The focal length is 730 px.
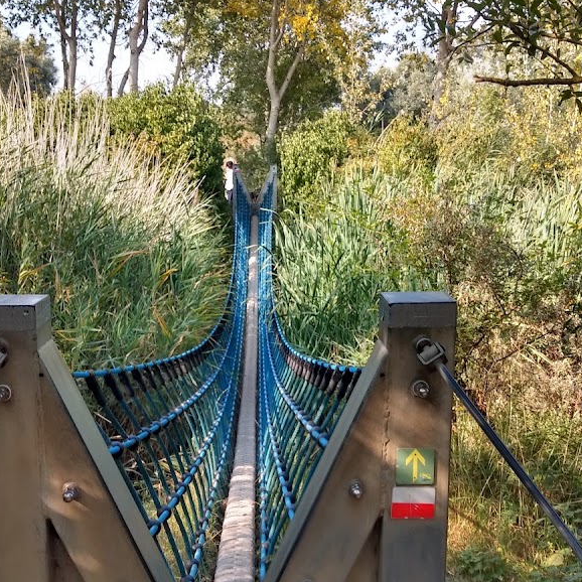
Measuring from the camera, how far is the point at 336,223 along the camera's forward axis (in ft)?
19.2

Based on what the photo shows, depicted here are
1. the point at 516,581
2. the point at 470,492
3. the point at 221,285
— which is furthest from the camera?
the point at 221,285

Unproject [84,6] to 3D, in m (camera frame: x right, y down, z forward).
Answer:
(-5.53, -7.60, 19.14)

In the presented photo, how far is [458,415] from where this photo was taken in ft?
12.0

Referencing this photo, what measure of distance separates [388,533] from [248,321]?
557cm

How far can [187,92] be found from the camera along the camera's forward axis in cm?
1051

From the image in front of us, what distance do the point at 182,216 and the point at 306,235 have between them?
1.30 metres

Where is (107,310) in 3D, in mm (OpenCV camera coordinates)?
(-1103, 117, 4376)

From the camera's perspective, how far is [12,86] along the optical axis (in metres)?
5.56

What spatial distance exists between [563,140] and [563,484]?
4573mm

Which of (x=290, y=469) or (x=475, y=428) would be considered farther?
(x=475, y=428)

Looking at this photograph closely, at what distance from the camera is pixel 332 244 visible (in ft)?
17.9

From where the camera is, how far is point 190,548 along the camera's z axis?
72.2 inches

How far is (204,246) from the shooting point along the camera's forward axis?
6.71m

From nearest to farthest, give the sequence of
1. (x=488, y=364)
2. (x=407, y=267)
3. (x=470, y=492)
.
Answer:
(x=470, y=492), (x=488, y=364), (x=407, y=267)

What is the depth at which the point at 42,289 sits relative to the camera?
420 cm

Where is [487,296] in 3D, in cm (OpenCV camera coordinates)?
(101, 3, 384)

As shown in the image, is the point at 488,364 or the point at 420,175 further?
the point at 420,175

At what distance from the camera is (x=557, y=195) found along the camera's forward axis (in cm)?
573

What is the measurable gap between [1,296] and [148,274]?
4209mm

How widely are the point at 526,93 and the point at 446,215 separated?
4.31 meters

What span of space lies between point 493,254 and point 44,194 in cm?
289
